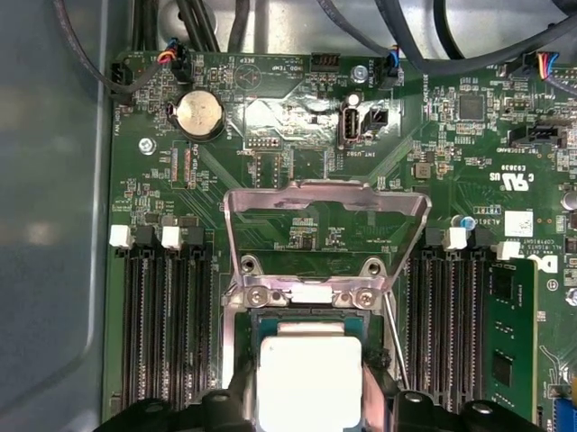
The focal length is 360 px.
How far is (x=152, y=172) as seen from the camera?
160 mm

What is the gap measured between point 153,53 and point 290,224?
0.099 m

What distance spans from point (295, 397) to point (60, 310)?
3.75 inches

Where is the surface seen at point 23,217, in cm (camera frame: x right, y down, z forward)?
(-8.3, -0.1, 11.1)

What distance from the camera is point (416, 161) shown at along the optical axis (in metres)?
0.162

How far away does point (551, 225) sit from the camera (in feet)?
0.533

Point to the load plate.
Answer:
(325, 201)

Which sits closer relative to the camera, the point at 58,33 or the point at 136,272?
the point at 58,33

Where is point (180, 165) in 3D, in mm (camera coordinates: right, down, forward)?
(-48, -25, 160)

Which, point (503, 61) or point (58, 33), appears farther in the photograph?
point (503, 61)

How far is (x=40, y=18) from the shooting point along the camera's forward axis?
0.116m

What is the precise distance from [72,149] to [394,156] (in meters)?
0.134

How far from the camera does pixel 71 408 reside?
139 mm

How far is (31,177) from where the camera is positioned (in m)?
0.114

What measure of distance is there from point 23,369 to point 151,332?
4.9 cm

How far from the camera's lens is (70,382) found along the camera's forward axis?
138 millimetres

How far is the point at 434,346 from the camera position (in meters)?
0.157
